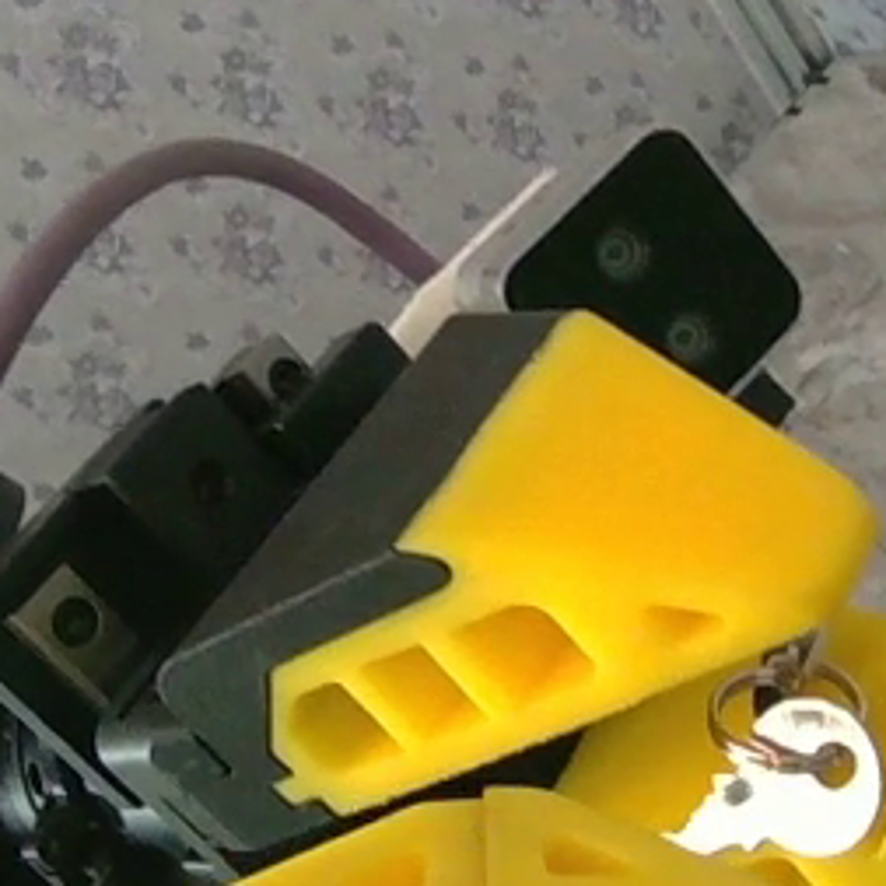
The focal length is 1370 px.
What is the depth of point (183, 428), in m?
0.176
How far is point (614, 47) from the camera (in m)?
0.867
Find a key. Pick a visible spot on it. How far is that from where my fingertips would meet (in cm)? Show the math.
Where the fingertips would meet: at (482, 866), depth ~ 9.3 cm
Key: at (761, 803), depth ~ 13.5 cm
Forward = object depth - fingertip depth = 13.5 - 9.3 = 4.2 cm
Right of the fingertips ~ 2.8 cm
Down from the fingertips ~ 1.0 cm
Straight-line distance = sqrt(forward**2 + right**2 + down**2) = sqrt(4.2**2 + 2.8**2 + 1.0**2) = 5.1 cm
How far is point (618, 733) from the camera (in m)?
0.157
